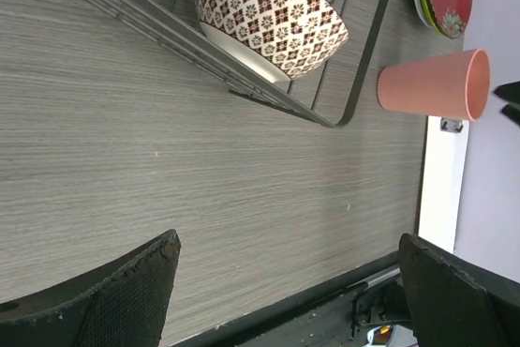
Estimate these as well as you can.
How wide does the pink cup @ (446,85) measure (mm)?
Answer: 70
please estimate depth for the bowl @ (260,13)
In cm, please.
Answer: 21.7
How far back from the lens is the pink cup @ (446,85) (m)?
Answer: 0.438
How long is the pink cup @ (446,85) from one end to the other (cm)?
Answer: 14.2
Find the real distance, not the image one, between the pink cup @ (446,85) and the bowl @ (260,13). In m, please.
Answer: 0.298
